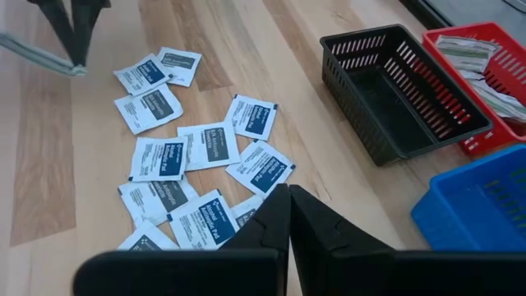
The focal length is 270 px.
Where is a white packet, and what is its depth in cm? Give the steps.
Location: (203, 223)
Endpoints: (176, 239), (230, 211)
Apparent size = √((230 - 176)² + (239 - 211)²) = 61 px
Real size ≈ 4.9 cm
Depth = focal length · real size / apparent size = 270 · 4.9 / 61 = 21.7 cm
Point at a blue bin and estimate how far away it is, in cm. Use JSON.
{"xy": [468, 214], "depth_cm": 25.6}
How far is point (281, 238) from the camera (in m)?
0.063
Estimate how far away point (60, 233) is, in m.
0.214
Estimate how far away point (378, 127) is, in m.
0.237
